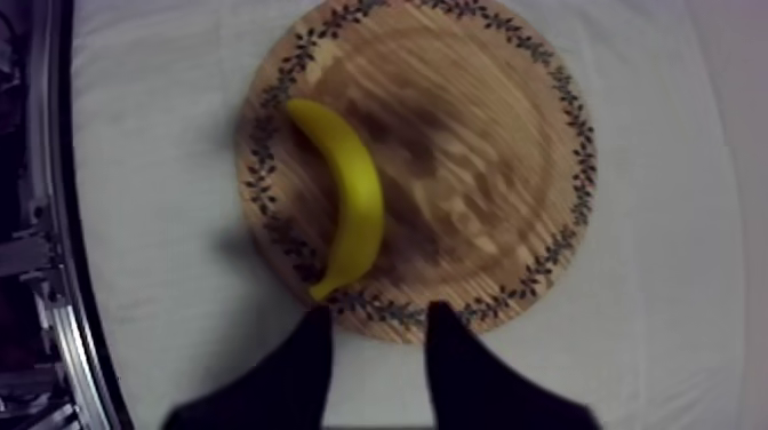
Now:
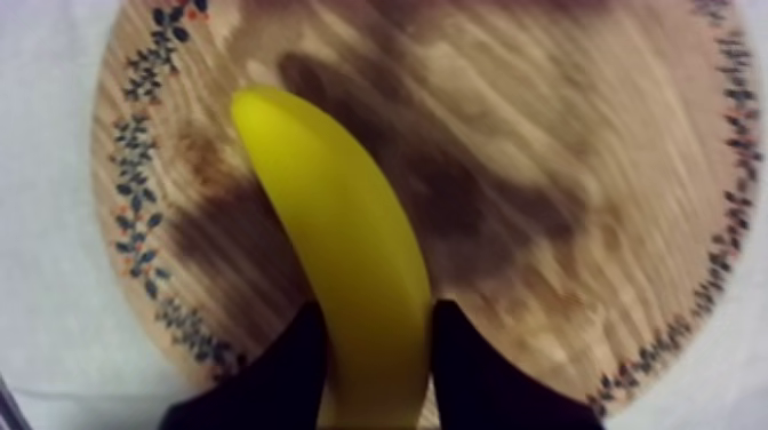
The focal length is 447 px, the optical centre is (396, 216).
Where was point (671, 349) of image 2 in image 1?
[567, 247]
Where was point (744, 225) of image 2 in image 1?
[592, 168]
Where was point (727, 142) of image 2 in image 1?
[567, 124]
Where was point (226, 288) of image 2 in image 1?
[309, 210]
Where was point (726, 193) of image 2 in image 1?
[574, 151]
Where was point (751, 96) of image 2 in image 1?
[575, 98]
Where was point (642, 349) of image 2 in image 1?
[547, 247]
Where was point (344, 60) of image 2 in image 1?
[368, 96]
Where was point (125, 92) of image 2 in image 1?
[260, 106]
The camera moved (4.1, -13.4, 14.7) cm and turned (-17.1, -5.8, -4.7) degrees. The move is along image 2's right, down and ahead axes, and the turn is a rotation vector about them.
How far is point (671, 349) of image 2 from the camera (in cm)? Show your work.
Match in image 1: (567, 247)
Lens distortion: too large to triangulate
Depth ≈ 19.2 cm
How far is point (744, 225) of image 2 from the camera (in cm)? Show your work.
Match in image 1: (592, 168)
Lens distortion: too large to triangulate
Depth ≈ 17.5 cm
